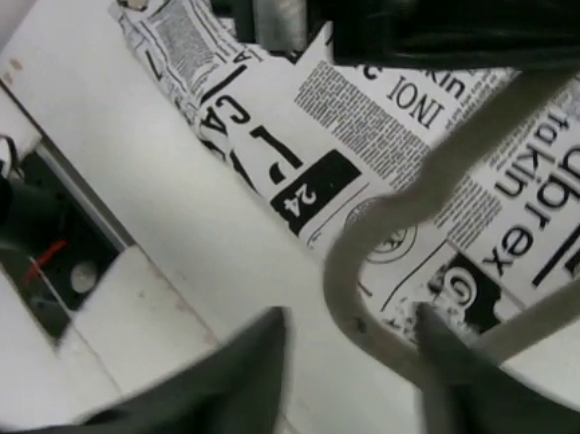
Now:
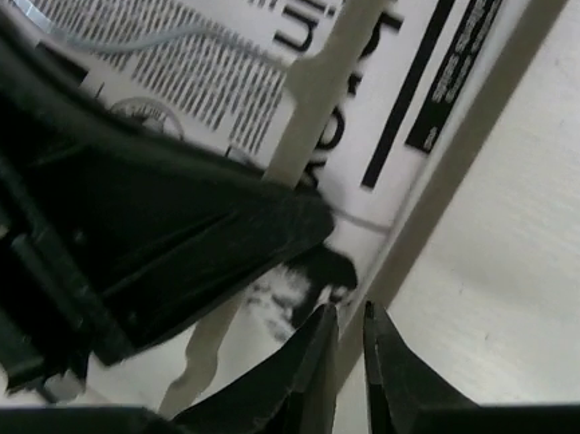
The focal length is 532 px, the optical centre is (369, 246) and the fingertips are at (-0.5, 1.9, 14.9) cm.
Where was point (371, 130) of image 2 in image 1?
[547, 252]
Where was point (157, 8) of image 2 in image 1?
[419, 150]
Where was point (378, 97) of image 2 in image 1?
[556, 234]
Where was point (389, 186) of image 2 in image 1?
[546, 289]
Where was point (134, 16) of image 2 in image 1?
[402, 150]
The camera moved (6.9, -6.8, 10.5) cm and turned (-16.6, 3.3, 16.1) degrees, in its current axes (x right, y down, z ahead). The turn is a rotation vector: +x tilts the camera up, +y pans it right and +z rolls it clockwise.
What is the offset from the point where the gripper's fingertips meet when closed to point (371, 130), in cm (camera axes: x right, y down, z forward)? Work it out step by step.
Same point in image 1: (547, 252)
Lens distortion: small
Corrected for the turn = (547, 252) rotated by (16.6, -3.3, -16.1) degrees = (495, 49)
Parallax in x = 495 - 371 = 124 px
Pixels from centre = 495 - 369 = 126 px
Depth = (focal length · move right - pixels from centre · move ahead) / parallax = (532 · 6.9 - 126 · 10.5) / 124 = (3670.8 - 1323) / 124 = 2347.8 / 124 = 18.9 cm
Right of the camera = (x - centre x) · depth / focal length = (371 - 369) · 18.9 / 532 = 0.1 cm
Down from the camera = (y - centre y) · depth / focal length = (130 - 246) · 18.9 / 532 = -4.1 cm
Offset = (right, down, depth) - fingertips = (0.1, -4.1, 18.9) - (-0.5, 1.9, 14.9) = (0.6, -6.0, 4.0) cm
If I closed now, would that point be between the fingertips? no
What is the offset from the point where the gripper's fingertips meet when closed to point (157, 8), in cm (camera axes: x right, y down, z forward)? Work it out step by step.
Same point in image 1: (419, 150)
Lens distortion: small
Corrected for the turn = (419, 150) rotated by (16.6, -3.3, -16.1) degrees = (337, -28)
Parallax in x = 337 - 157 = 180 px
Pixels from centre = 337 - 369 = -32 px
Depth = (focal length · move right - pixels from centre · move ahead) / parallax = (532 · 6.9 - (-32) · 10.5) / 180 = (3670.8 - (-336)) / 180 = 4006.8 / 180 = 22.3 cm
Right of the camera ≈ -9.0 cm
Down from the camera ≈ -10.1 cm
Offset = (right, down, depth) - fingertips = (-9.0, -10.1, 22.3) - (-0.5, 1.9, 14.9) = (-8.5, -12.0, 7.4) cm
If I closed now, would that point be between the fingertips? no
